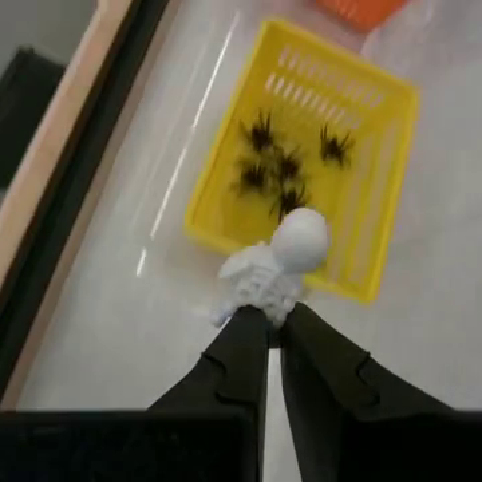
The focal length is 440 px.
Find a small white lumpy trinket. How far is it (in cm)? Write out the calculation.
Position in the image: (267, 268)
Endpoints: (239, 251), (301, 291)
Size in pixels = sqrt((301 - 239)^2 + (291 - 251)^2) = 74 px
Real size: about 1.7 cm
Distance = focal length * real size / size in pixels = 440 * 1.7 / 74 = 10.1 cm
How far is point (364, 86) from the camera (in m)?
0.29
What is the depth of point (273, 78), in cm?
30.4
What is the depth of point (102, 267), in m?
0.26
